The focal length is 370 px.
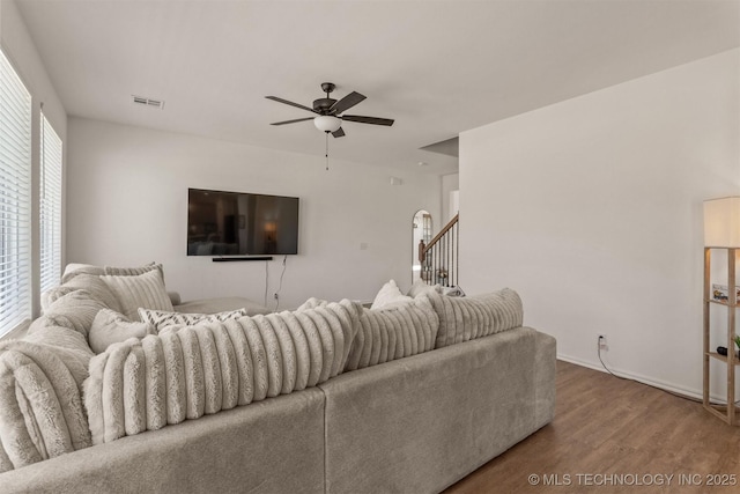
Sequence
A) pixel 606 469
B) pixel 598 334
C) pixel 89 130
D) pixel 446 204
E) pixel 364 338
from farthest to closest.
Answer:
pixel 446 204, pixel 89 130, pixel 598 334, pixel 606 469, pixel 364 338

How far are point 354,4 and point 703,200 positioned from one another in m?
2.87

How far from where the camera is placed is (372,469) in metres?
1.41

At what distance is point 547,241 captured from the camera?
147 inches

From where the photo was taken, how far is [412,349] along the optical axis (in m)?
1.67

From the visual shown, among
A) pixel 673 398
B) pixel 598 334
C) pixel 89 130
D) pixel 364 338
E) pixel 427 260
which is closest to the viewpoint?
pixel 364 338

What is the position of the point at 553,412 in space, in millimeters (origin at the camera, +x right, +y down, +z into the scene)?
(1160, 1047, 2318)

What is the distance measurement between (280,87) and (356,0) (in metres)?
1.38

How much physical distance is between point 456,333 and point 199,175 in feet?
14.2

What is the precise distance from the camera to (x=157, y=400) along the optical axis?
981 mm

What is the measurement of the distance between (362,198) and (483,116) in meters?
2.82

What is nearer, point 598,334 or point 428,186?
point 598,334

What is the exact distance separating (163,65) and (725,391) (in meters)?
4.89

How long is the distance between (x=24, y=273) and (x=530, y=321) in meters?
4.24

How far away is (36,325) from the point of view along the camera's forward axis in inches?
57.2

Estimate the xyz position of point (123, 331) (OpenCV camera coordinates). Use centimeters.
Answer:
(-93, 32, 138)

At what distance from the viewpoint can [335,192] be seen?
6094mm

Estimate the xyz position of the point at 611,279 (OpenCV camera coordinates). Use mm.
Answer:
(2142, 288, 3254)

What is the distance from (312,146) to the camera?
531 centimetres

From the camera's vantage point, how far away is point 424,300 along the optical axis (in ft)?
5.94

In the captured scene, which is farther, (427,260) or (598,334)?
(427,260)

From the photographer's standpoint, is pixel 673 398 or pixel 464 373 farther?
pixel 673 398

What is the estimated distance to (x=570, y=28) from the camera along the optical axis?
2.35 meters
